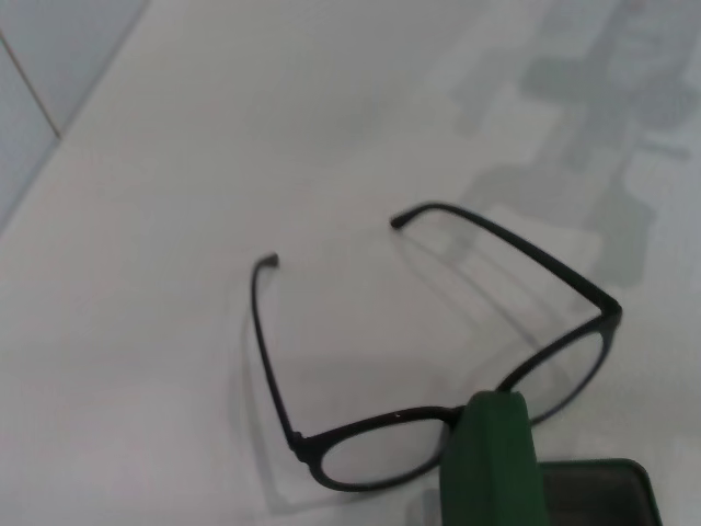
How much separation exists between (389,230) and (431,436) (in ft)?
0.410

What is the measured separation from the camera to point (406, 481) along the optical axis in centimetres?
27.9

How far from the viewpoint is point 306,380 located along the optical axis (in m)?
0.316

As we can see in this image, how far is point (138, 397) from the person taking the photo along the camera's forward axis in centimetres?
32.3

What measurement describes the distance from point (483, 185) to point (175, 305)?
7.31 inches

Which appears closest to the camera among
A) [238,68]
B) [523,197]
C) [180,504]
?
[180,504]

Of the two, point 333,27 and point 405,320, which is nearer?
point 405,320

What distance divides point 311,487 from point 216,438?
5.1cm

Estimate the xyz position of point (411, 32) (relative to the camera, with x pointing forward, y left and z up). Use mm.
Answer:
(496, -50, 173)

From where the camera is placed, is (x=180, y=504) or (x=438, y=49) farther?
(x=438, y=49)

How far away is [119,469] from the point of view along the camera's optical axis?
300 millimetres

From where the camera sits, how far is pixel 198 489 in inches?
11.40

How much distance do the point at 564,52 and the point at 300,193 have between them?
0.699ft

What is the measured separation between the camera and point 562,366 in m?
0.305

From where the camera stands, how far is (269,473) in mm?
289

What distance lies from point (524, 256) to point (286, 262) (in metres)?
0.127

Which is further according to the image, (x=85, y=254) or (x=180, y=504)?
(x=85, y=254)

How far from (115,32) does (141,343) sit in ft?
0.873

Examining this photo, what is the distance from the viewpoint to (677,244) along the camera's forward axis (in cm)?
34.1

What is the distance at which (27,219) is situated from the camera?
0.411m

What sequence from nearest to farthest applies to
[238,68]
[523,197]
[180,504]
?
[180,504] < [523,197] < [238,68]

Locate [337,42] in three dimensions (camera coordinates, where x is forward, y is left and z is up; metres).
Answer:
(0.499, 0.004, 0.167)

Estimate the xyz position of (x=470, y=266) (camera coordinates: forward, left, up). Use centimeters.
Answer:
(34.9, -6.7, 0.0)
